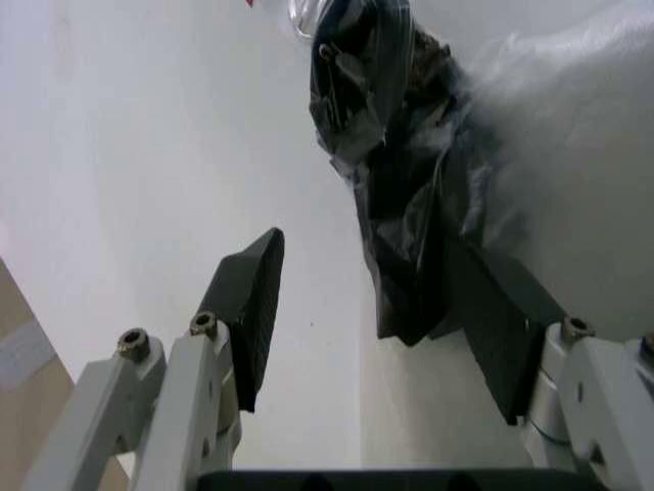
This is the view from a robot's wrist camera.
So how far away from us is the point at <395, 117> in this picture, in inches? 4.8 inches
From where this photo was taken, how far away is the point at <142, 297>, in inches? 15.5 inches
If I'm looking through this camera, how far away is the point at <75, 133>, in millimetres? 369 millimetres
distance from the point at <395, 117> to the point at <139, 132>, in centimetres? 26.6 centimetres
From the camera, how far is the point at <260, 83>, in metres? 0.208 metres
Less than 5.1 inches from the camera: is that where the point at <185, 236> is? Nope
